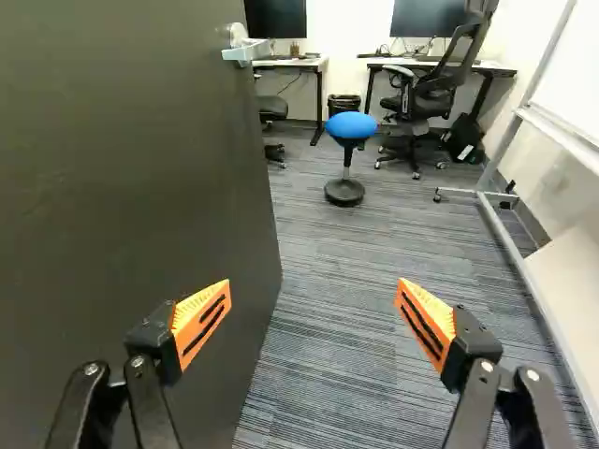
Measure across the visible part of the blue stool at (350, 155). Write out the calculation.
Actual span ≈ 60.8 cm
Edge pixels: (349, 205), (351, 111)
Span in pixels = √((351 − 349)² + (205 − 111)²) = 94 px
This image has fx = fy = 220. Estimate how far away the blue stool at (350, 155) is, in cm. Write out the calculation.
Depth = focal length × actual span ÷ span in pixels = 220 × 60.8 ÷ 94 = 142.3 cm
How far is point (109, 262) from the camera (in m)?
0.274
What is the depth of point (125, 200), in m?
0.287
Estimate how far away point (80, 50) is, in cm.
21.7
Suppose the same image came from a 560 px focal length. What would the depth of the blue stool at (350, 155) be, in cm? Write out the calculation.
Depth = focal length × actual span ÷ span in pixels = 560 × 60.8 ÷ 94 = 362.2 cm
